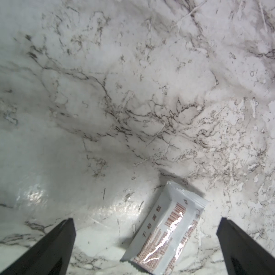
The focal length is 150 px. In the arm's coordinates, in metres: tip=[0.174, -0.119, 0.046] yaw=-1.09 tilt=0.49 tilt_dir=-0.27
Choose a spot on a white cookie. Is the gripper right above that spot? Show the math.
White cookie: at (165, 230)
Going straight down, the gripper lands at: (128, 197)
Gap right in the image ~ 0.028 m
Gap up in the image ~ -0.025 m
Image right, in the arm's axes = (cos(yaw), sin(yaw)) = (cos(-1.09), sin(-1.09)) = (0.462, -0.887)
Image up, in the arm's axes = (-sin(yaw), cos(yaw)) = (0.887, 0.462)
Move = gap right * image right + gap up * image up = 0.028 * (0.462, -0.887) + (-0.025) * (0.887, 0.462) = (-0.009, -0.036) m
Goal = tip + move = (0.174, -0.119) + (-0.009, -0.036) = (0.165, -0.155) m
Distance to move = sqrt((-0.009)**2 + (-0.036)**2) = 0.037 m
Lined up (within 0.02 m)? 0.037 >= 0.02, so no
